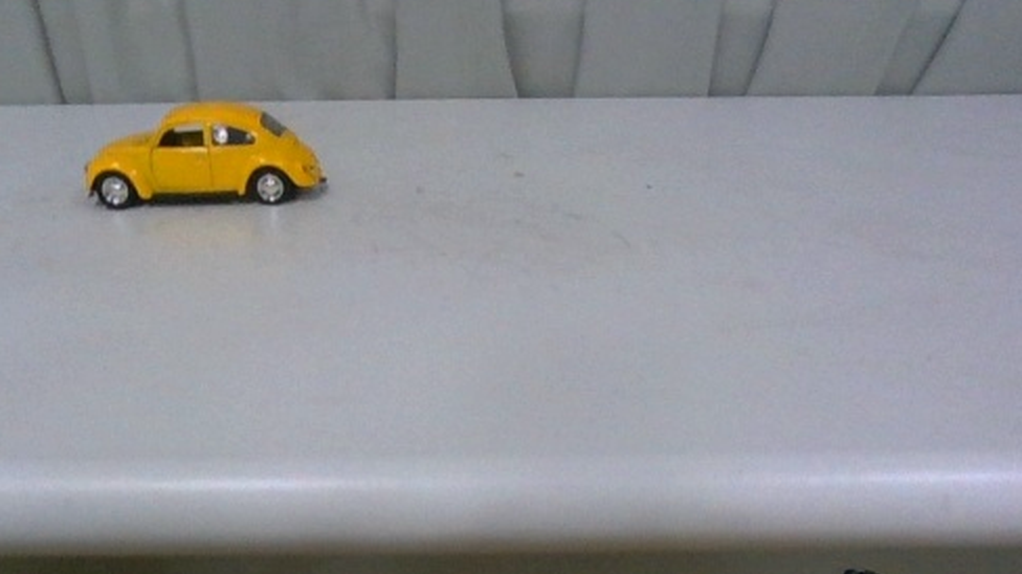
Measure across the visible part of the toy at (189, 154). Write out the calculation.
Actual size ≈ 11.5 cm
Opposite edges: (94, 157), (312, 151)
Size in pixels = √((312 - 94)² + (157 - 151)²) = 218 px
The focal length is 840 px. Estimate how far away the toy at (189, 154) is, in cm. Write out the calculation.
Depth = focal length × actual size / size in pixels = 840 × 11.5 / 218 = 44.3 cm
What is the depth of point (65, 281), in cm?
37.1
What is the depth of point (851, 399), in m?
0.276
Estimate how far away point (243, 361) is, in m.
0.304
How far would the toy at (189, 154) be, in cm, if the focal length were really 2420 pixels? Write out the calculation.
Depth = focal length × actual size / size in pixels = 2420 × 11.5 / 218 = 127.7 cm
